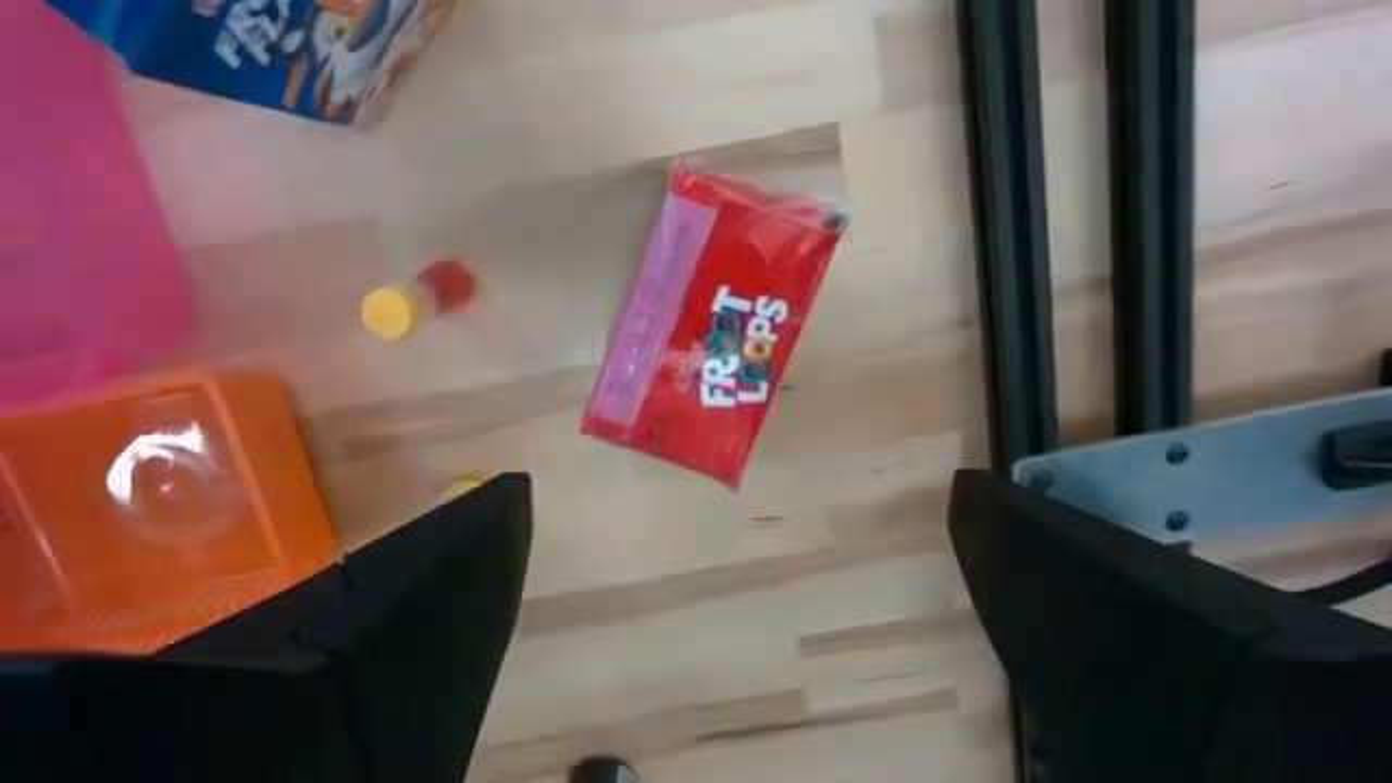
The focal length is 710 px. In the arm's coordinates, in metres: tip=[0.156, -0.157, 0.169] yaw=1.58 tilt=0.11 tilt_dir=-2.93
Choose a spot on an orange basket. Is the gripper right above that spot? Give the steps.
Orange basket: pixel (162, 507)
Spot straight below the gripper: (731, 324)
Gap right in the image ≈ -0.244 m
Gap up in the image ≈ -0.082 m
Image right, in the arm's axes = (cos(yaw), sin(yaw)) = (cos(1.58), sin(1.58)) = (-0.009, 1.000)
Image up, in the arm's axes = (-sin(yaw), cos(yaw)) = (-1.000, -0.009)
Move = gap right × image right + gap up × image up = -0.244 × (-0.009, 1.000) + (-0.082) × (-1.000, -0.009) = (0.084, -0.243) m
Target = tip + move = (0.156, -0.157) + (0.084, -0.243) = (0.240, -0.400) m
Length of the move = √(0.084² + (-0.243)²) = 0.257 m
Lined up (within 0.02 m)? 0.257 ≥ 0.02, so no
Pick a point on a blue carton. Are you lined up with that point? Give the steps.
Blue carton: pixel (312, 57)
Spot straight below the gripper: (731, 324)
Gap right in the image ≈ -0.122 m
Gap up in the image ≈ 0.085 m
Image right, in the arm's axes = (cos(yaw), sin(yaw)) = (cos(1.58), sin(1.58)) = (-0.009, 1.000)
Image up, in the arm's axes = (-sin(yaw), cos(yaw)) = (-1.000, -0.009)
Move = gap right × image right + gap up × image up = -0.122 × (-0.009, 1.000) + 0.085 × (-1.000, -0.009) = (-0.084, -0.123) m
Target = tip + move = (0.156, -0.157) + (-0.084, -0.123) = (0.072, -0.280) m
Length of the move = √((-0.084)² + (-0.123)²) = 0.149 m
Lined up (within 0.02 m)? 0.149 ≥ 0.02, so no
